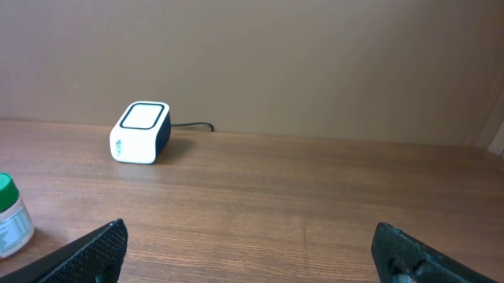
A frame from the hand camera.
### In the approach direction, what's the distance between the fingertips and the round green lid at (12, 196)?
6.2 inches

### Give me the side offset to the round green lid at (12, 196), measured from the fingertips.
Left: 10.4 inches

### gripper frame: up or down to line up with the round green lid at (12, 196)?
Down

